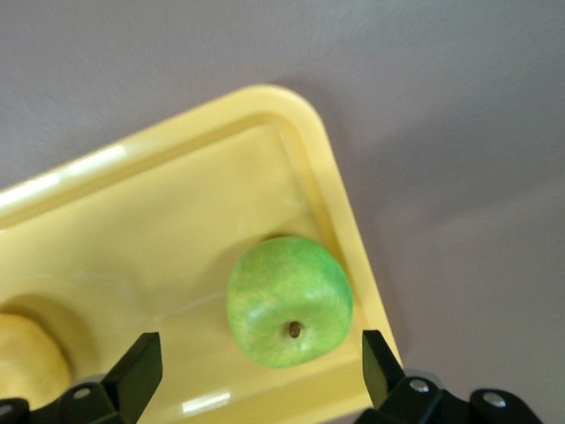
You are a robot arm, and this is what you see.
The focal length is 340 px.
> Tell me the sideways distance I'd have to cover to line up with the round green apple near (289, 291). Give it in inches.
0.5 in right
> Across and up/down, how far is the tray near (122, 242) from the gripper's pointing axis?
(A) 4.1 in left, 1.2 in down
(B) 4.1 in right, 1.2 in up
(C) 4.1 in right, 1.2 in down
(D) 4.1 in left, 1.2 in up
D
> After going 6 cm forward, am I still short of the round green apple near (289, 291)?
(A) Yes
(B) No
B
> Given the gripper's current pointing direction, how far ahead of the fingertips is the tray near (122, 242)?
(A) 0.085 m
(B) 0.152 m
A
